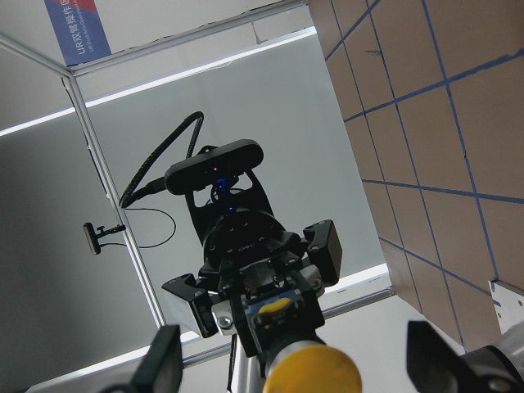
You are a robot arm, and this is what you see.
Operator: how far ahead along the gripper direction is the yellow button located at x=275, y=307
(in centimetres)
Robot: 2.1 centimetres.
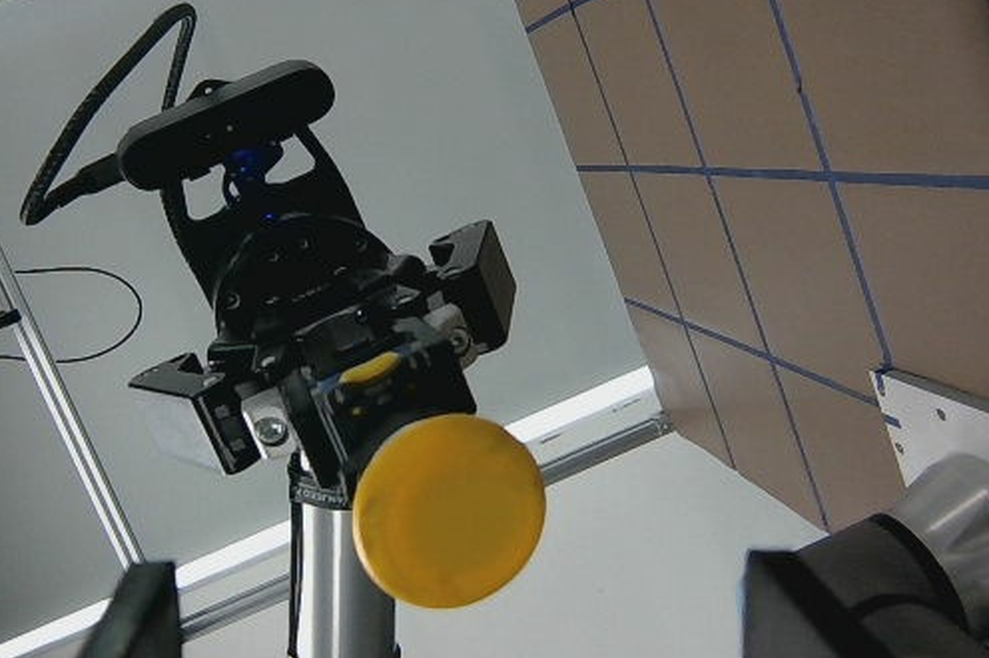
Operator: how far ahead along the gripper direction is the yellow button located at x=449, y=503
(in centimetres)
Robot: 2.2 centimetres.
